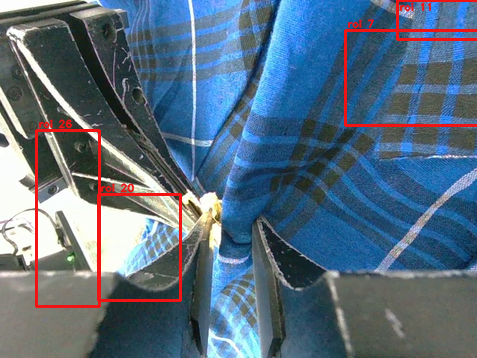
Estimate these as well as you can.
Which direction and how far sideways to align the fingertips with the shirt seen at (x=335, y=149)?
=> right by 0.042 m
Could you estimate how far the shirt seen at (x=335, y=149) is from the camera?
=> 0.119 m
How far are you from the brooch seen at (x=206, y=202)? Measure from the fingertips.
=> 0.022 m
